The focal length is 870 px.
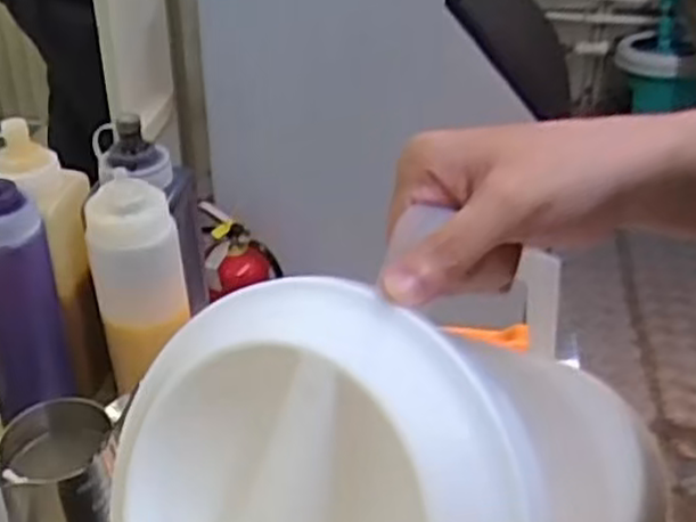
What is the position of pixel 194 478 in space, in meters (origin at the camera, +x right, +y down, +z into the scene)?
(-0.053, 0.075, 0.293)

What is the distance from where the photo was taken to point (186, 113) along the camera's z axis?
1620 millimetres

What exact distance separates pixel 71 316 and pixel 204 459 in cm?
43.6

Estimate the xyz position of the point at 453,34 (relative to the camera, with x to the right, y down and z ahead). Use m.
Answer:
(0.163, -0.358, 1.439)

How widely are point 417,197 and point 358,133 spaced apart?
4.312 ft

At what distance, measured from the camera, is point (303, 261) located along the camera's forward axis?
1819 mm

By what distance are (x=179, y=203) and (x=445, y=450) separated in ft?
1.50

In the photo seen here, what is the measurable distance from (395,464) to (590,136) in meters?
0.14

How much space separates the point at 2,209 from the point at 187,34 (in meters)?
1.02

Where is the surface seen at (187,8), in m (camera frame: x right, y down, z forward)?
(-0.278, -0.435, 1.492)

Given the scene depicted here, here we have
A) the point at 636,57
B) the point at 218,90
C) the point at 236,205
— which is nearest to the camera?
the point at 218,90

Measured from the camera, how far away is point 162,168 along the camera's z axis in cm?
66.1

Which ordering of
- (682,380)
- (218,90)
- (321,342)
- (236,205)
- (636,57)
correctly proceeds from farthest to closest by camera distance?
(636,57) > (682,380) > (236,205) > (218,90) > (321,342)

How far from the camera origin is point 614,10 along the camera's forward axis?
8.481 ft

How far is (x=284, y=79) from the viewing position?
1.51 m

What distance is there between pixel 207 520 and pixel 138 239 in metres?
0.32

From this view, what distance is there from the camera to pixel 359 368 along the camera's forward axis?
10.39 inches

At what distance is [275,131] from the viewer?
5.228 ft

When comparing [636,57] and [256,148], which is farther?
[636,57]

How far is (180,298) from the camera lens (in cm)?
64.6

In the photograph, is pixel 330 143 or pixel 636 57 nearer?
pixel 330 143

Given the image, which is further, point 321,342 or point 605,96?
point 605,96

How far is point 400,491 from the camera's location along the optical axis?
0.841 feet
